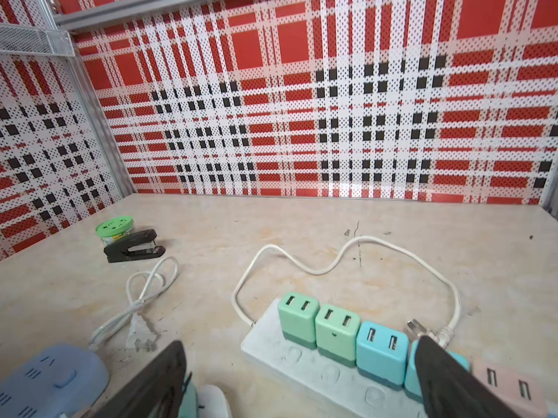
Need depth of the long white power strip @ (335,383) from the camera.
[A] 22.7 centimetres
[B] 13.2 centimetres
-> [A] 22.7 centimetres
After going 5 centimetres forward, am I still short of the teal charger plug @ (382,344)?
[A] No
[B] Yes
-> [B] Yes
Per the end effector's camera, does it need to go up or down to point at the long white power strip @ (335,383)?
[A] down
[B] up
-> [A] down
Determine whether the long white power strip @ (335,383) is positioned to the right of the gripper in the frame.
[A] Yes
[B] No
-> [A] Yes
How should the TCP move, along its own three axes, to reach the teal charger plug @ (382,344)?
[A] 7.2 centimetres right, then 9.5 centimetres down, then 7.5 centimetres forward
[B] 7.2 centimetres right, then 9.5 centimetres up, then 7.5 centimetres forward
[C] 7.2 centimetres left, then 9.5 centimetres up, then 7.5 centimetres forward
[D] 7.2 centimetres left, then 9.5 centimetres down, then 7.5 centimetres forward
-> [A] 7.2 centimetres right, then 9.5 centimetres down, then 7.5 centimetres forward
